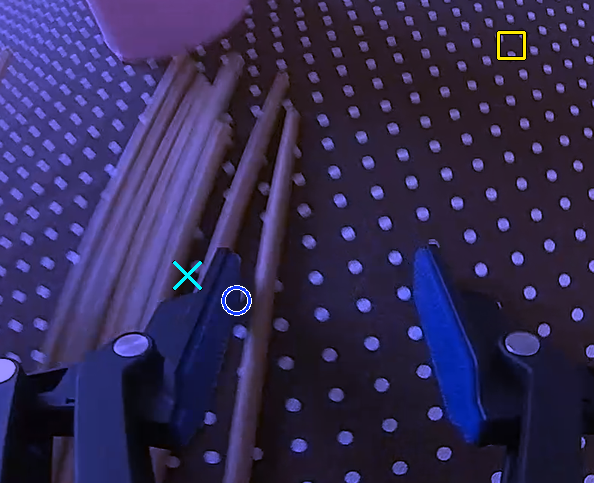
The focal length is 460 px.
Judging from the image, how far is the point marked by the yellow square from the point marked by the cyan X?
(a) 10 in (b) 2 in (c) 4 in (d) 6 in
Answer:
d
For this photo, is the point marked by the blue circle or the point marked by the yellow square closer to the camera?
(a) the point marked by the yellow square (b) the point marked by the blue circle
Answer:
b
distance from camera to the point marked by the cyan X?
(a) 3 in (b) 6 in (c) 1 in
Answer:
b
